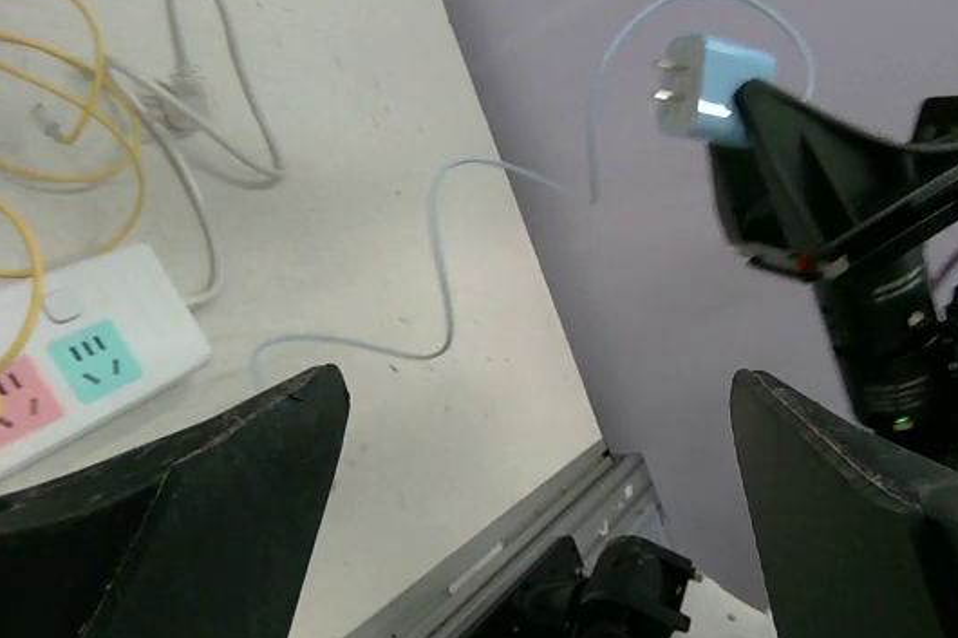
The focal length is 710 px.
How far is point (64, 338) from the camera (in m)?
0.343
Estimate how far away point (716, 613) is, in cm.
50.7
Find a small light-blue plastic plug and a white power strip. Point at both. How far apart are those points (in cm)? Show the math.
Small light-blue plastic plug: pixel (705, 67), depth ≈ 29.1 cm
White power strip: pixel (118, 338), depth ≈ 36.4 cm
Gap across the image ≈ 31.1 cm
Depth gap = 36.4 - 29.1 = 7.3 cm
Total distance = √(gap across the image² + depth gap²) = √(31.1² + 7.3²) = 31.9 cm
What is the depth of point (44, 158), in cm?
39.1
